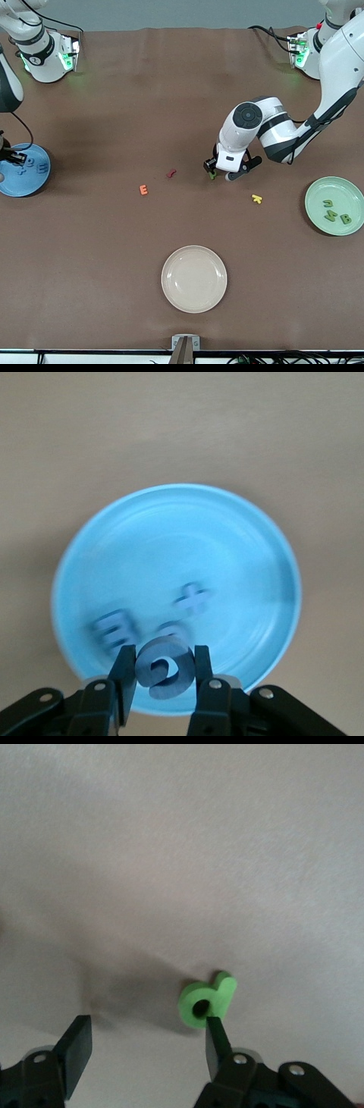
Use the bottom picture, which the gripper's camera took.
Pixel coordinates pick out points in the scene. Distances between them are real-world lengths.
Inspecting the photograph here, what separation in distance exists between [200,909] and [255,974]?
0.047 metres

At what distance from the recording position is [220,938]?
0.499 feet

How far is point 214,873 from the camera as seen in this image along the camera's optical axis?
0.470 ft

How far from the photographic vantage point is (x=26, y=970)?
0.474ft

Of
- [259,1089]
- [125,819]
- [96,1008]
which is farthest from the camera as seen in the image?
[96,1008]

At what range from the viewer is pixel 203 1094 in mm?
86

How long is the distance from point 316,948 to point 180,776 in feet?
0.363

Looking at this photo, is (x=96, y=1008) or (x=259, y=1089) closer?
(x=259, y=1089)

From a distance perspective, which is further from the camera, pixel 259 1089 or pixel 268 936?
pixel 268 936

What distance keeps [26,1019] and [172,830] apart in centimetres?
12.3

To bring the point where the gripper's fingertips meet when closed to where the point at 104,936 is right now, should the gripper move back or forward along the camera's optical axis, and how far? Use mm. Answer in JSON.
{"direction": "back", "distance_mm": 18}

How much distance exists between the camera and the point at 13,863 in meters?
0.131

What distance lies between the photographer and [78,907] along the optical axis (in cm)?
14.0

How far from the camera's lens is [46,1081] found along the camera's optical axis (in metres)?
0.090

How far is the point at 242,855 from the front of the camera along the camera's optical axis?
14.3 centimetres

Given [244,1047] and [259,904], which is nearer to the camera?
[259,904]

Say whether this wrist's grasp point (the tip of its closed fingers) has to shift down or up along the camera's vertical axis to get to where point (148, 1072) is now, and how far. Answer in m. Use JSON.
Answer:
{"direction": "down", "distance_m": 0.020}

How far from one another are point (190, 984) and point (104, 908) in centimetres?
6.0

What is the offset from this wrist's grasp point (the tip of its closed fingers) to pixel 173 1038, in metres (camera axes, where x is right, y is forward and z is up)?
(0.014, 0.001, 0.001)

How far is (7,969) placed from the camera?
0.143 metres

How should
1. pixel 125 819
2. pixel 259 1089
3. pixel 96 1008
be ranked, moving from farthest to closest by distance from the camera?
pixel 96 1008
pixel 125 819
pixel 259 1089

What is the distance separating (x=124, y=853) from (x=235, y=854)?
0.052 m

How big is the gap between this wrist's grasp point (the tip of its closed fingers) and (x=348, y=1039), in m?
0.119

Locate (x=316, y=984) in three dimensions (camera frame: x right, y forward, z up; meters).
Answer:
(0.074, 0.166, -0.033)

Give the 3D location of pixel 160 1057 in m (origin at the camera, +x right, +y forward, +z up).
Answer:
(-0.012, 0.166, -0.075)

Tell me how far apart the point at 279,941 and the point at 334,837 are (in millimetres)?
57

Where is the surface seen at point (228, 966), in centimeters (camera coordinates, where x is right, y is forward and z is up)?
(2.4, 15.7, -2.1)
